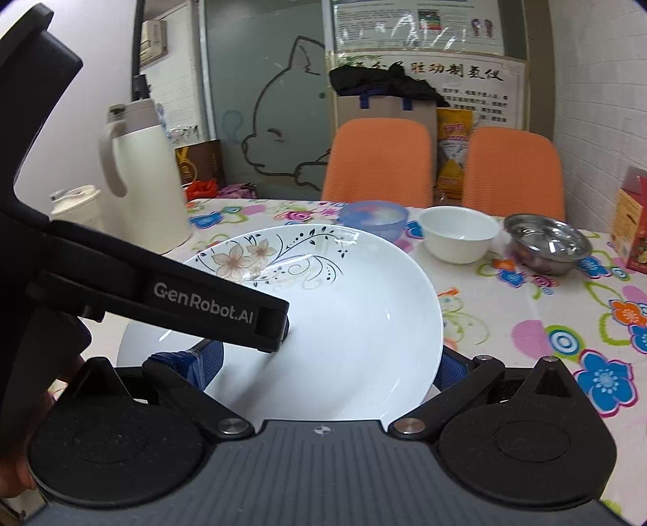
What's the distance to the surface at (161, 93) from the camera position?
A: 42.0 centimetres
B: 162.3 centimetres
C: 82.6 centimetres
B

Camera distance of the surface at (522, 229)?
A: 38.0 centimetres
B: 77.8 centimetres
A

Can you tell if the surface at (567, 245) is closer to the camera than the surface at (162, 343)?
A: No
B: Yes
A

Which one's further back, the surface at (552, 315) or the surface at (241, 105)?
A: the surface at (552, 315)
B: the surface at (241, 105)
B

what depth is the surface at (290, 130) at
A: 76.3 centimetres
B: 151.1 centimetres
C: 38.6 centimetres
B

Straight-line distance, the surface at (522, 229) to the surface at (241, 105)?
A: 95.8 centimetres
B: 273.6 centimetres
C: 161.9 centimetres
C

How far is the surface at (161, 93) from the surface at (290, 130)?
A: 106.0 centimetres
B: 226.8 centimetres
A

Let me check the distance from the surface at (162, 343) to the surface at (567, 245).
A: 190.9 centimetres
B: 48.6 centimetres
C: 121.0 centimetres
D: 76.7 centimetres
B

